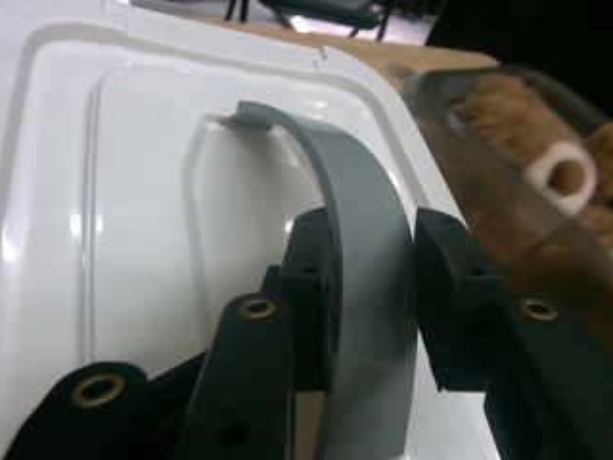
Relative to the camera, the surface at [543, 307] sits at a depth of 2.7 inches.
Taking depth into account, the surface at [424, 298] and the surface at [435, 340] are 0.4 inches apart.
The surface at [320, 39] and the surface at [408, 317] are 20.7 inches apart.
